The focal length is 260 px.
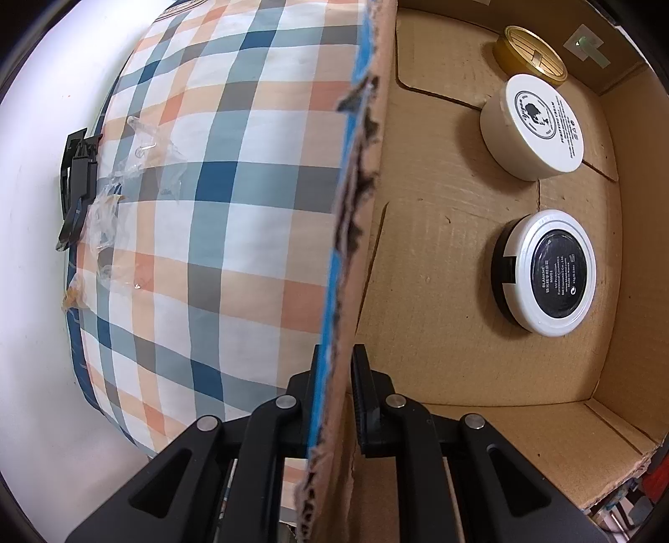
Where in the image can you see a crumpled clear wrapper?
(126,176)

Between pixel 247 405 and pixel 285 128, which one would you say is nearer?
pixel 285 128

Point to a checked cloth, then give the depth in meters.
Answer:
[209, 209], 0.161 meters

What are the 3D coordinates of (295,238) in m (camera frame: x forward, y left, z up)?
(0.158, 0.026, 0.028)

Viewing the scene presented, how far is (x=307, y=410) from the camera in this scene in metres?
0.07

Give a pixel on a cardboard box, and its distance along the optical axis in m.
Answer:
(439, 234), 0.141 m

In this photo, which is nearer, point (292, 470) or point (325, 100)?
point (325, 100)

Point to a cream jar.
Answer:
(531, 125)

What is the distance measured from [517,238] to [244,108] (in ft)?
0.67

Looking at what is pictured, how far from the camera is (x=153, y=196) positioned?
166mm

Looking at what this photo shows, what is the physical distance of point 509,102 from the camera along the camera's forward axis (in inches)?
3.63

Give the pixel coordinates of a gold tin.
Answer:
[529, 54]

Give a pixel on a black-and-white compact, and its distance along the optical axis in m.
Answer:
(546,272), 0.108 m

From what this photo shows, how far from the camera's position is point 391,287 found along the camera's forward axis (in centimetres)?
14.5

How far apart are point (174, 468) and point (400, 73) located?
235 mm

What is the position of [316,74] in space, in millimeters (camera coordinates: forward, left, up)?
(146, 16, 158)

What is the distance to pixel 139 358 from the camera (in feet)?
0.60

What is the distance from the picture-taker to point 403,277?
144 millimetres

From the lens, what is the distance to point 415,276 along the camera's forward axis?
0.471 ft

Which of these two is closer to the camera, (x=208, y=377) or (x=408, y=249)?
(x=408, y=249)

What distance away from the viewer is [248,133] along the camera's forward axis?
0.505ft

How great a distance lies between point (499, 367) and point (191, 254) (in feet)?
0.76

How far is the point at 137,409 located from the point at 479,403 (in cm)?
32.6
